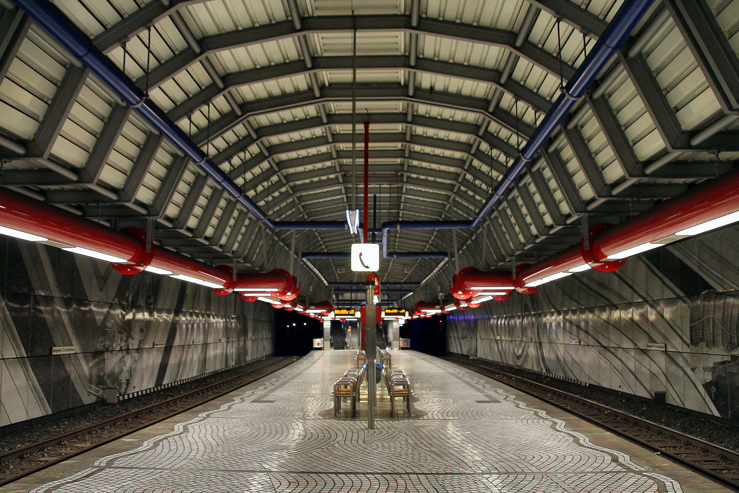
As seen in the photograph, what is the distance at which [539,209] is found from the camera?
14.3 metres

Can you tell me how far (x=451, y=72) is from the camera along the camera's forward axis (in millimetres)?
10392

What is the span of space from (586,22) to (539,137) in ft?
7.28

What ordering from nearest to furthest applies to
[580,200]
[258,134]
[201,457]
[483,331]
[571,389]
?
1. [201,457]
2. [580,200]
3. [258,134]
4. [571,389]
5. [483,331]

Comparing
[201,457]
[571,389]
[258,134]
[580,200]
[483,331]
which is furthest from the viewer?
[483,331]

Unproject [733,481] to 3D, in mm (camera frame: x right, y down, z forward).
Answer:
(4592, 2966, 6283)

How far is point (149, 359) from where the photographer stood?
1662 centimetres

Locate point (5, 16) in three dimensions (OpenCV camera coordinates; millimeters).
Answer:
(-4263, -2686, 5939)

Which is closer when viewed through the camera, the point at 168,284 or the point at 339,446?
the point at 339,446

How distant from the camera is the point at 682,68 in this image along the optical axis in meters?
6.69

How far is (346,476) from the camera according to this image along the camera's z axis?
22.3ft

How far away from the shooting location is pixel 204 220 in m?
14.4

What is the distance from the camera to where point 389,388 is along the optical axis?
12.4m

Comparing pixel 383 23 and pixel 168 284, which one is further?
pixel 168 284

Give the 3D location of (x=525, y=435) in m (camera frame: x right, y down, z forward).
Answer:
(2.92, 3.55, 9.39)

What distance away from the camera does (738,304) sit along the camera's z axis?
31.4 ft

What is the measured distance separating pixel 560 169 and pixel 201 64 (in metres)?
7.77

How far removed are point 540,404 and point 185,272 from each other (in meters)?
9.85

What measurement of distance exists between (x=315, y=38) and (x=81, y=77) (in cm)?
435

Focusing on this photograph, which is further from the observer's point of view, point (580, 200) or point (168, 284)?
point (168, 284)

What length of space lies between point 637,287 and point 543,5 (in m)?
8.71

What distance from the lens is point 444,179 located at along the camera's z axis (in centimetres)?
1712

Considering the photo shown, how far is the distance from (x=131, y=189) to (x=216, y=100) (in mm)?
2661
